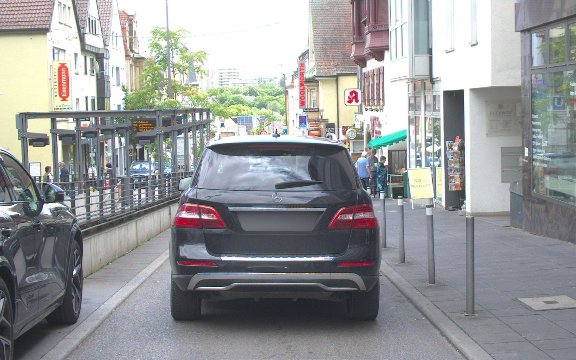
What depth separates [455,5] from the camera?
25.8m

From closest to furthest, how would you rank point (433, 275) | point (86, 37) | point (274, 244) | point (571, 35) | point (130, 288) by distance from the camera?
point (274, 244), point (130, 288), point (433, 275), point (571, 35), point (86, 37)

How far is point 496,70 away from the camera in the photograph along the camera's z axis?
21.5 m

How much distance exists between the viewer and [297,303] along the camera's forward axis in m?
8.89

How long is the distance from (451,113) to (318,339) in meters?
18.8

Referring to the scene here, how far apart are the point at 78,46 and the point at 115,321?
178ft

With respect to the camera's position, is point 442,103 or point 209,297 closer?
point 209,297

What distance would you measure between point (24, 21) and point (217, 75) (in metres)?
18.3

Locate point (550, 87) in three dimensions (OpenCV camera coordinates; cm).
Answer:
(437, -146, 1697)

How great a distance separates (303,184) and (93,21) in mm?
60492

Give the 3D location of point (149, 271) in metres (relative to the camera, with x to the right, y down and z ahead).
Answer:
(-1.82, 1.26, 13.68)

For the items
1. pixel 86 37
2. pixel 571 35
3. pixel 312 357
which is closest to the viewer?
pixel 312 357

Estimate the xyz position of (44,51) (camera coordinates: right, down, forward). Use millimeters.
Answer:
(-13088, -6701, 55596)

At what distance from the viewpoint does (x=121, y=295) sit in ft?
36.8

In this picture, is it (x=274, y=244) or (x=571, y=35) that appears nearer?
(x=274, y=244)

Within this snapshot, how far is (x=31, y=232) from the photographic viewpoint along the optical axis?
289 inches

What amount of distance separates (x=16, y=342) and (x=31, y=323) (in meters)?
0.52

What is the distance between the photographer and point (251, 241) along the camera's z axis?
858cm

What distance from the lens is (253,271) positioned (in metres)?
8.52

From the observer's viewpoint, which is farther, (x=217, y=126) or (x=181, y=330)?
(x=217, y=126)

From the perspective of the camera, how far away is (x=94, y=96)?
66.8m

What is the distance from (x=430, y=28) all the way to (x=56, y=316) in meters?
22.2

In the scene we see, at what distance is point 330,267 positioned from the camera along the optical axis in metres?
8.61
